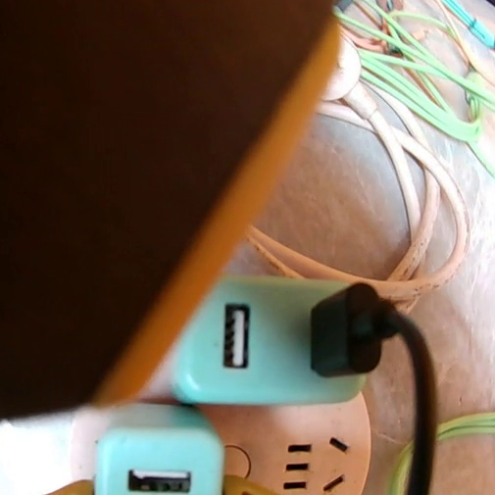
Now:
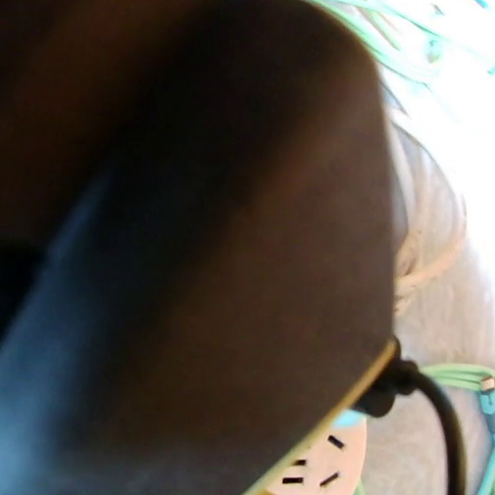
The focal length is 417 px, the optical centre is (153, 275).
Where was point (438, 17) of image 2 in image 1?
[473, 74]
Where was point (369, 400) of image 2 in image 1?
on the gripper
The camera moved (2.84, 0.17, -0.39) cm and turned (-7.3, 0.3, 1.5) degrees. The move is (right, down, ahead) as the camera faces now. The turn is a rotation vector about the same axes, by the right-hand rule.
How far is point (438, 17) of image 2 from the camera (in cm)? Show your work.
In image 1: (473, 74)
Lens distortion: too large to triangulate
Depth by eye ≈ 15.8 cm
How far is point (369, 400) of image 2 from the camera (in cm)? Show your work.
In image 1: it moves with the camera, so can't triangulate
Depth by eye ≈ 6.0 cm
